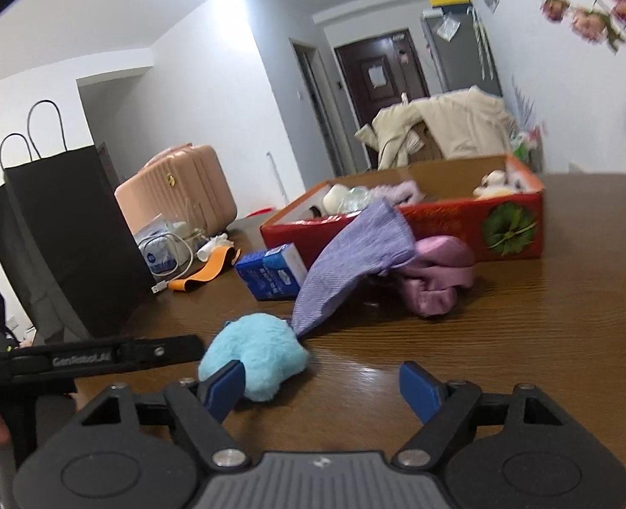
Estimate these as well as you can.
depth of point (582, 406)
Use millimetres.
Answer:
117 mm.
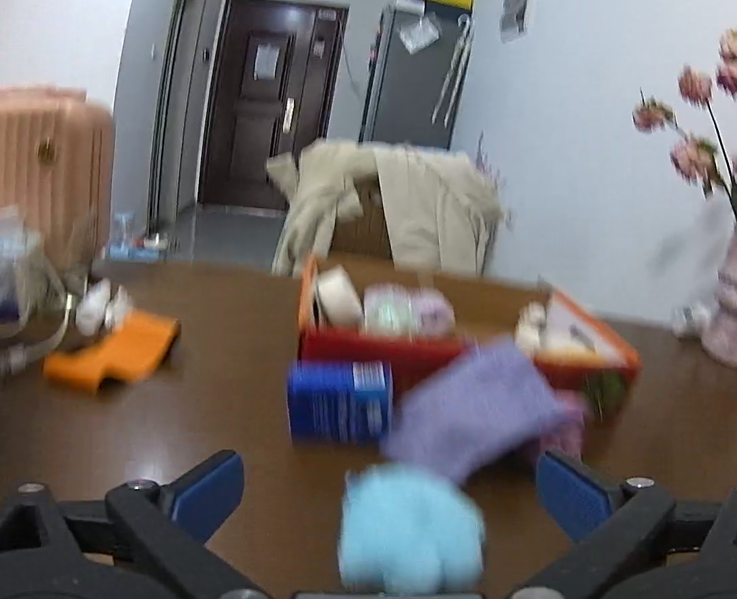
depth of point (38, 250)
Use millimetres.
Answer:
479 mm.
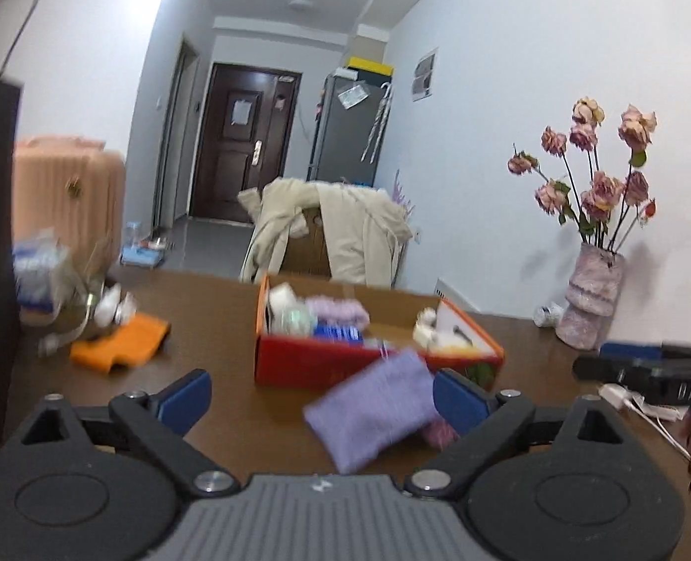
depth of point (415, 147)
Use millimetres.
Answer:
2268 mm.
